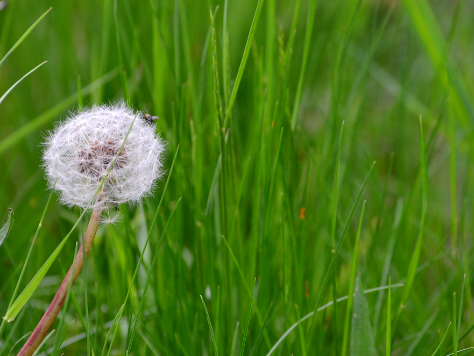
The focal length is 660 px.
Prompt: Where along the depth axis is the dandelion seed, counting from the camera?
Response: 24.4 centimetres

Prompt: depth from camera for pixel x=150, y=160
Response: 25.2 centimetres

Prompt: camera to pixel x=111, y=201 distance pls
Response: 24.5 centimetres

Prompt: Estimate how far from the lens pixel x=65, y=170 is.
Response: 25.3 centimetres

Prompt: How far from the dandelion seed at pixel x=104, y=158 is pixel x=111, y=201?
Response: 1.6 centimetres

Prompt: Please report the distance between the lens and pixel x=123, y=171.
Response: 24.8 centimetres

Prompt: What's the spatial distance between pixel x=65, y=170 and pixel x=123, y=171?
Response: 2.4 centimetres

